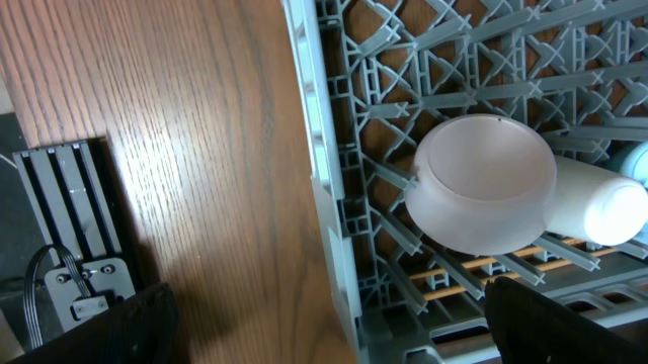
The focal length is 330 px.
the surface at x=178, y=151 camera depth: 30.0 centimetres
the surface at x=173, y=274 camera distance: 32.1 centimetres
distance camera to the surface at x=42, y=15: 26.6 centimetres
viewer distance to the surface at x=193, y=162: 30.4 centimetres
Euclidean the surface at x=383, y=217–the surface at x=42, y=15: 33.9 centimetres
